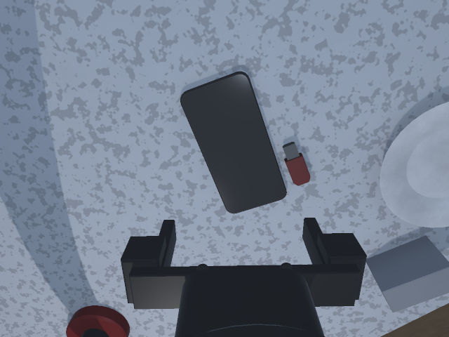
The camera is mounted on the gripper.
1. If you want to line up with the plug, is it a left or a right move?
Right
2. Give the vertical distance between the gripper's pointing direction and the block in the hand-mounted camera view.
Down: 17 centimetres
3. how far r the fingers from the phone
Approx. 20 centimetres
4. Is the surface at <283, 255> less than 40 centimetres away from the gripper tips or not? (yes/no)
Yes
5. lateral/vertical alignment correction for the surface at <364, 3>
Right: 13 centimetres and up: 12 centimetres
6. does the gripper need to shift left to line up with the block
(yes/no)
No
